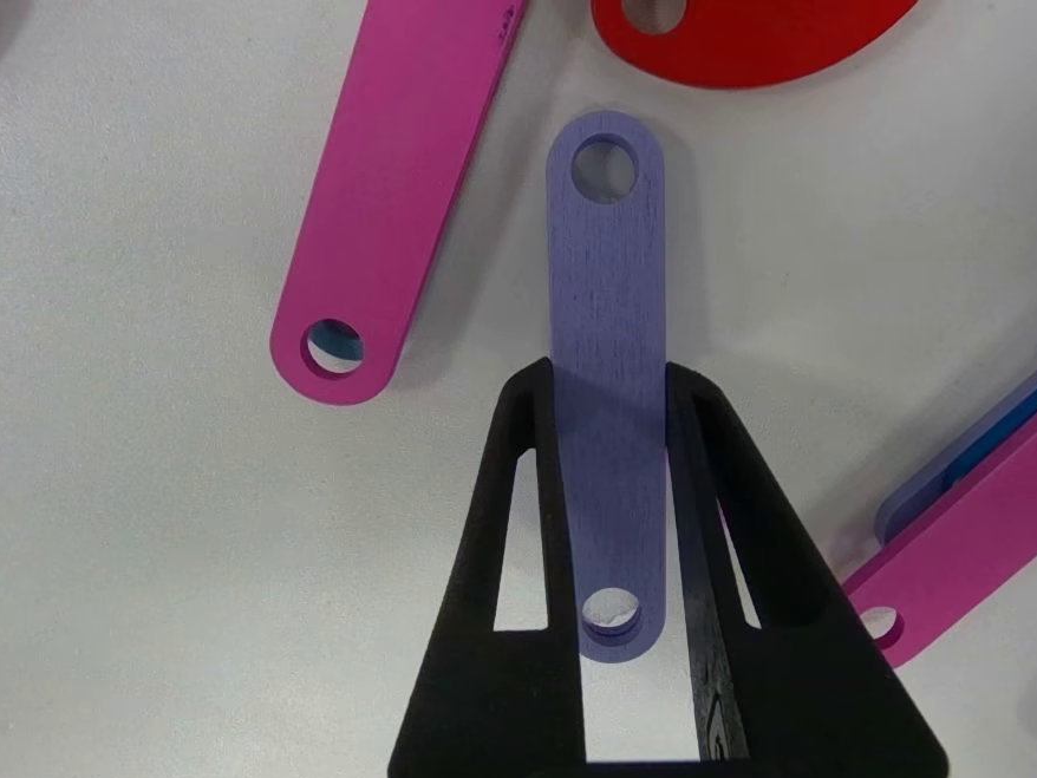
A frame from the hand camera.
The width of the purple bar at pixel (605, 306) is 17 mm.
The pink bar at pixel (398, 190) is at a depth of 111 mm.
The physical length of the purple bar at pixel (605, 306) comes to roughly 88 mm.
